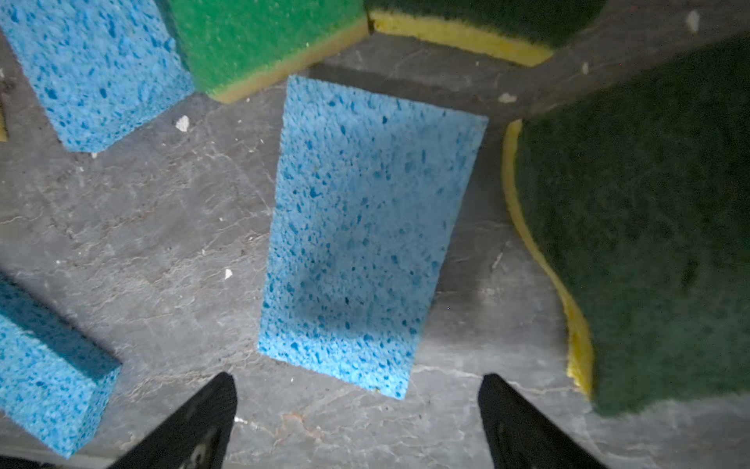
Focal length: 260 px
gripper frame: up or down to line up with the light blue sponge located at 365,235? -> up
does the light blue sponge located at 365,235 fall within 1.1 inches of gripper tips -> no
